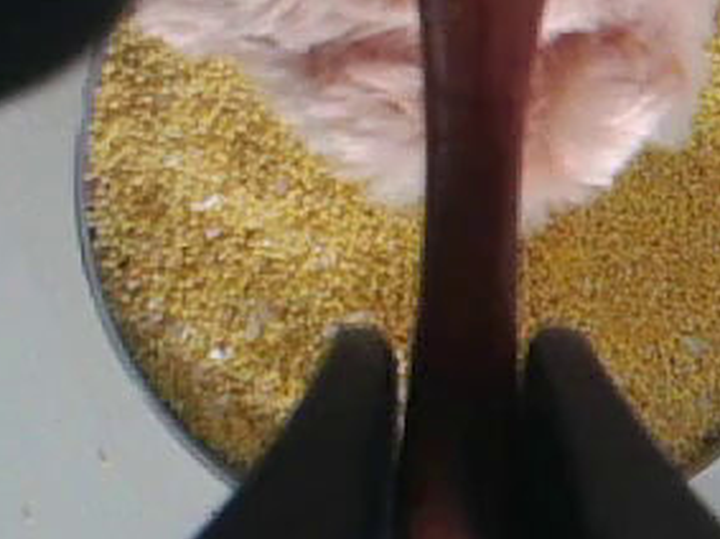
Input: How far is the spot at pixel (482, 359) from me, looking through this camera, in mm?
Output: 105 millimeters.
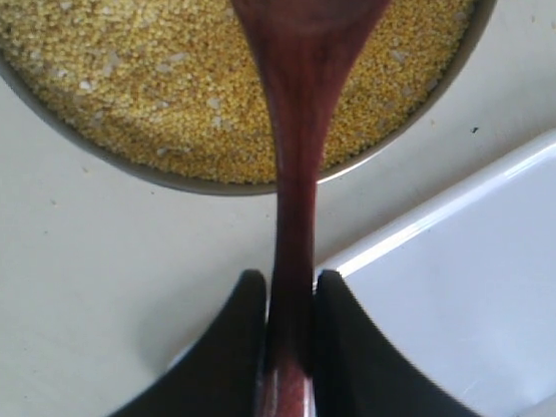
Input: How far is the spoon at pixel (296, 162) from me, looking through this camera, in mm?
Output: 103 millimeters.
